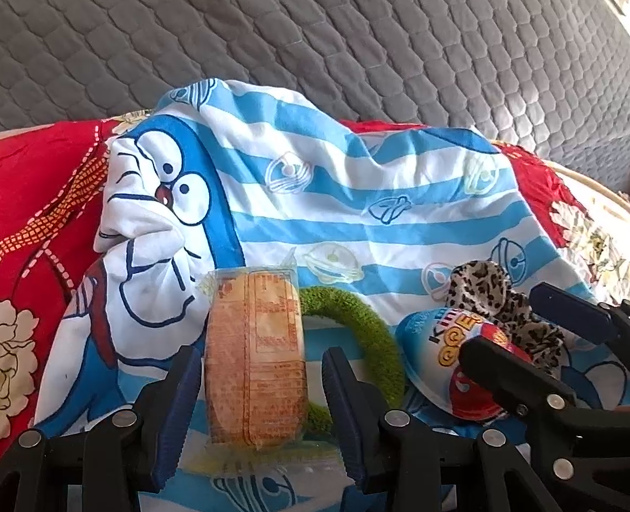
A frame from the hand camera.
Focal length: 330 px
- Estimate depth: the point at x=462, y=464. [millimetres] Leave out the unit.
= 64
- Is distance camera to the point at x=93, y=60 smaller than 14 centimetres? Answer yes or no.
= No.
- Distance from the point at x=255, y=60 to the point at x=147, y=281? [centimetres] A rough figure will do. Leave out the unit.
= 37
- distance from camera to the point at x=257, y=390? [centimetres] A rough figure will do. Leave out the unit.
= 11
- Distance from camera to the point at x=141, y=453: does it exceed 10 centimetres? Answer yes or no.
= No.
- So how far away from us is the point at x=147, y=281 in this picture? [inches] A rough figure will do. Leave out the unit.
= 6
